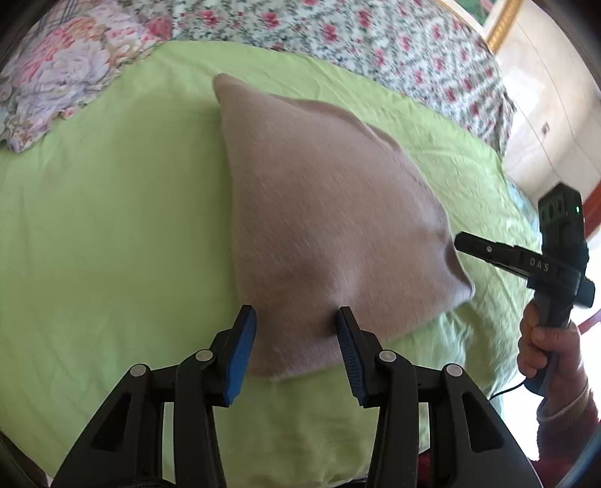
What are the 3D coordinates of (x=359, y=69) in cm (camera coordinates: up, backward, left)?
(49.0, -46.3, -16.7)

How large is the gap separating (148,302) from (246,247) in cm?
8.0

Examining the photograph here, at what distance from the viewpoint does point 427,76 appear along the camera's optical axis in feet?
1.572

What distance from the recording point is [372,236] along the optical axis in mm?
161

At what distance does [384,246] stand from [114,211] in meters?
0.227

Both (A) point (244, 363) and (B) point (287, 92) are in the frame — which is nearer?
(A) point (244, 363)

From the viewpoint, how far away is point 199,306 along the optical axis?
0.143 meters

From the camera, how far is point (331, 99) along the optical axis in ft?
1.296

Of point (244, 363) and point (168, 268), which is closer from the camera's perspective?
point (244, 363)

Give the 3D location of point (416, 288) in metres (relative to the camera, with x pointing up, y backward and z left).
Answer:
(-0.029, -0.168, -0.096)

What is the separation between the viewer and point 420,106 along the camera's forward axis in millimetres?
524

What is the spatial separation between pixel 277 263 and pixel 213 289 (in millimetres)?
55

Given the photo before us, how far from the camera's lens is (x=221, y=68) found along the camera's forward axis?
329mm

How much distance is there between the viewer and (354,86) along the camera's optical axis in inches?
17.59

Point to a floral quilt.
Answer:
(338, 33)

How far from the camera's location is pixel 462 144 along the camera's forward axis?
0.567m

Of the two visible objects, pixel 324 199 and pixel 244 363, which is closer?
pixel 244 363

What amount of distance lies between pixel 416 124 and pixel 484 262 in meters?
0.408
